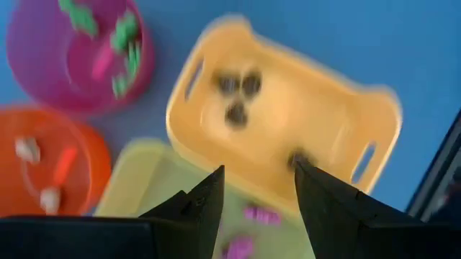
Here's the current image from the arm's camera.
(1) Where does the orange-yellow tray at (325, 129) sit, left or right, with respect to the gripper?
Solution: right
(2) What forward advance puts the fingertips level with the orange-yellow tray at (325, 129), in millimeters? Roughly is fine. Write numbers in words.
Solution: one hundred nine millimetres
